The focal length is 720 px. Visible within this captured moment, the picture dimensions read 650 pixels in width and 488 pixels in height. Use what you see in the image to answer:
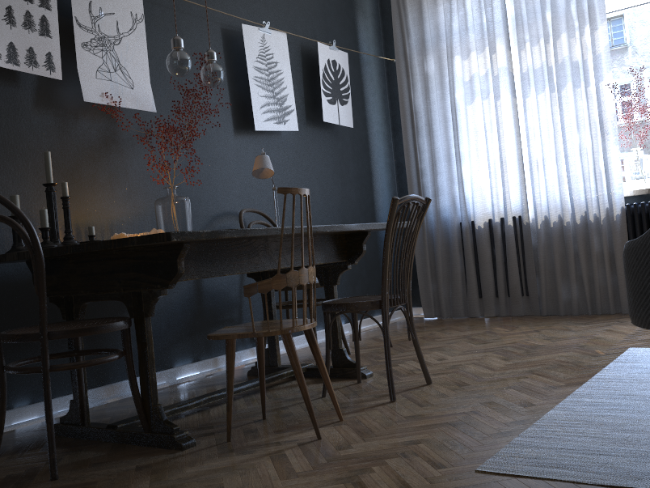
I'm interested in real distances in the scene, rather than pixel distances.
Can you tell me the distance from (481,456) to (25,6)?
8.66ft

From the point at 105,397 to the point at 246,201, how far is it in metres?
1.54

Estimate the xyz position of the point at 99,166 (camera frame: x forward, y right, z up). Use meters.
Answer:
(3.50, -1.11, 0.38)

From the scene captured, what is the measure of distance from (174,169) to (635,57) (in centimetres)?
353

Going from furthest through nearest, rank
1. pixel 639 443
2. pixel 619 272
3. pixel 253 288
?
pixel 619 272
pixel 253 288
pixel 639 443

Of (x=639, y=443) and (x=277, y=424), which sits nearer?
(x=639, y=443)

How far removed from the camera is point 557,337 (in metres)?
4.18

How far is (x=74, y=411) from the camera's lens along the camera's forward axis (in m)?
2.73

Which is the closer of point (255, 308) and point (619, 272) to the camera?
point (255, 308)

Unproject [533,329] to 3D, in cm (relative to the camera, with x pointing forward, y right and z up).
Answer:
(458, 132, -54)

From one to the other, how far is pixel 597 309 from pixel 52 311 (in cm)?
361

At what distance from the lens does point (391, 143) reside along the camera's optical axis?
608 cm

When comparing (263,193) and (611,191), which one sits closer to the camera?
(263,193)

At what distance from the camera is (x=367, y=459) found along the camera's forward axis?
2.12 meters

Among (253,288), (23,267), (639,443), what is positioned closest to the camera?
(639,443)

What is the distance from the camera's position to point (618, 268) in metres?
4.94

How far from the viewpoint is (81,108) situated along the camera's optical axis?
135 inches

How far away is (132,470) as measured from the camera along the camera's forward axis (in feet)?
7.25

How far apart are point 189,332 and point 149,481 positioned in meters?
1.86

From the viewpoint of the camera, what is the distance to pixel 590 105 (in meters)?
4.97

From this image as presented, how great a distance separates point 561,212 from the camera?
204 inches

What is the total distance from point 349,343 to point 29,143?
241 cm

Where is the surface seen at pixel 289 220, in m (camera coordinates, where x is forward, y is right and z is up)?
(4.78, -0.24, 0.16)
